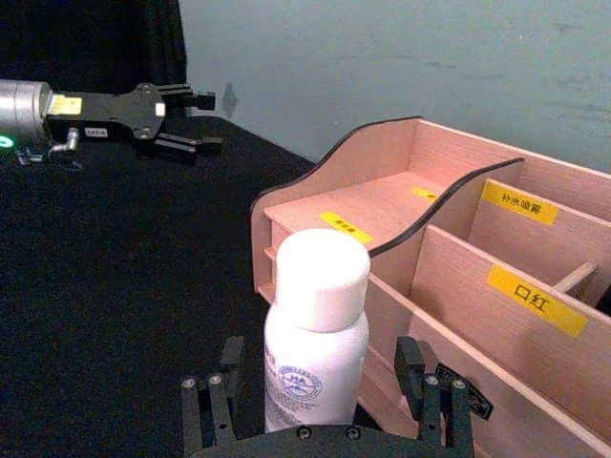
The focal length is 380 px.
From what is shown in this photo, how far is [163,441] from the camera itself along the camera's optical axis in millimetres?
221

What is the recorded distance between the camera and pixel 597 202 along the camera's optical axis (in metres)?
0.258

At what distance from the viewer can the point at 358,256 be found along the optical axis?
0.140 m

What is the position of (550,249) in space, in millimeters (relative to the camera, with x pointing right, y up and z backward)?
(160, -13, -241)

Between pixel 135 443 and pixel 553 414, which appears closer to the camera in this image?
pixel 553 414

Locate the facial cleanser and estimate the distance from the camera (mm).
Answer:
[315,334], 140 mm

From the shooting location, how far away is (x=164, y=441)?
221 millimetres

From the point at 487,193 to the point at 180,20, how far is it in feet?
2.871

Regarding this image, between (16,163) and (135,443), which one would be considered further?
(16,163)

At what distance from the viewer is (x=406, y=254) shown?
0.246 meters

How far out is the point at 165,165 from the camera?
59.2 centimetres

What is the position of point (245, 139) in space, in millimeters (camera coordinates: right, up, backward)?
(-111, 172, -724)

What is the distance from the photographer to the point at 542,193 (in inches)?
11.23

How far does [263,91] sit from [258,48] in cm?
7.4

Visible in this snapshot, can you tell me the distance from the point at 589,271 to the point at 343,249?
0.549 ft

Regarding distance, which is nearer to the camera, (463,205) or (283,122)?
(463,205)

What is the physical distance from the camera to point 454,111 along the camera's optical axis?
16.43 inches

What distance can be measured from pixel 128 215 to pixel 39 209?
110 mm
